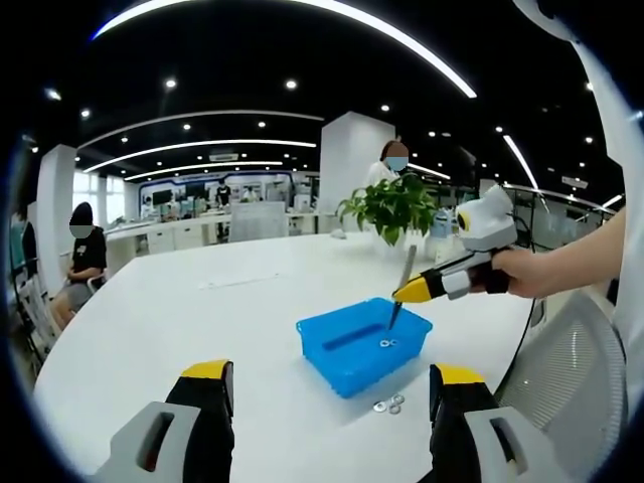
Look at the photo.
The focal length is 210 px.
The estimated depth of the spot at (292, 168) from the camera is 4.7 m.
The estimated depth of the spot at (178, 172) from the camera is 3.8 m.
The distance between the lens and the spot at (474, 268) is 0.2 m.
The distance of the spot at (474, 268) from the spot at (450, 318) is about 0.2 m.
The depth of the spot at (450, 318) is 0.4 m.
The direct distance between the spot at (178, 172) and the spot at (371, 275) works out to 5.5 m.
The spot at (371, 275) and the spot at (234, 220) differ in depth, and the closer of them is the spot at (371, 275).
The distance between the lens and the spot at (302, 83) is 2.1 m.
